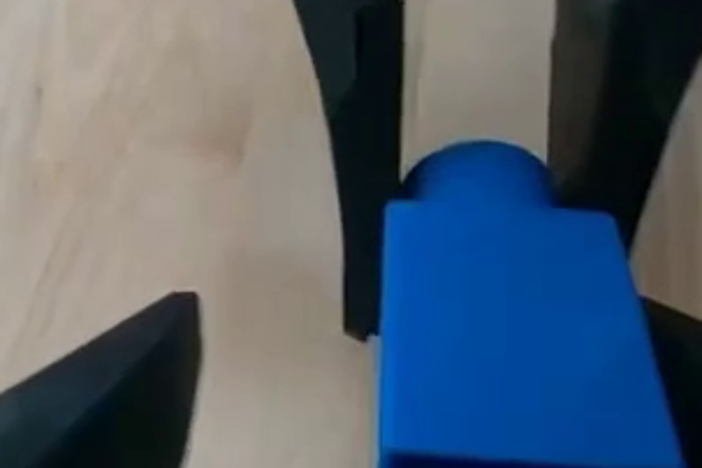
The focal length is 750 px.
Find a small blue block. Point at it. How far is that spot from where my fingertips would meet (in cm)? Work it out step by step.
Where the fingertips would meet: pixel (400, 337), depth ≈ 11.0 cm
Small blue block: pixel (527, 457), depth ≈ 7.4 cm
Forward = object depth - fingertip depth = 7.4 - 11.0 = -3.6 cm
Right of the fingertips ≈ 0.9 cm
Down from the fingertips ≈ 0.6 cm
Distance = √(forward² + right² + down²) = √((-3.6)² + 0.9² + 0.6²) = 3.8 cm
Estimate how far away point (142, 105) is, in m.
0.22
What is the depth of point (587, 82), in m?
0.11
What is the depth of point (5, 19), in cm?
24.9
